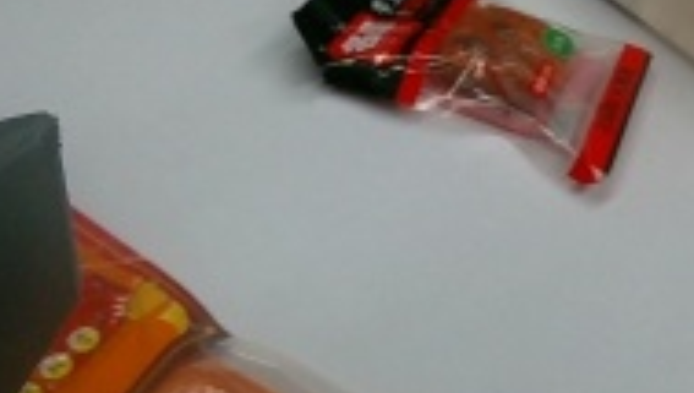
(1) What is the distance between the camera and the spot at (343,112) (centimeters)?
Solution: 34.1
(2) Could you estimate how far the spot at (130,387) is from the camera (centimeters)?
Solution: 22.7
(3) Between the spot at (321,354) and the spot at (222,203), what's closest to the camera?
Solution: spot at (321,354)
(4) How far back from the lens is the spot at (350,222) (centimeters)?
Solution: 29.8
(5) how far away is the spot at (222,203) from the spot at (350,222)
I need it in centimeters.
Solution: 4.8
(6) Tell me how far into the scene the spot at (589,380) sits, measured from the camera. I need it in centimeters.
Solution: 26.3
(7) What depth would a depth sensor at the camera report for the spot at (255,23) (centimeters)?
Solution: 37.7
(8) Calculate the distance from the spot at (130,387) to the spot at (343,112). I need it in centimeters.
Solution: 15.7
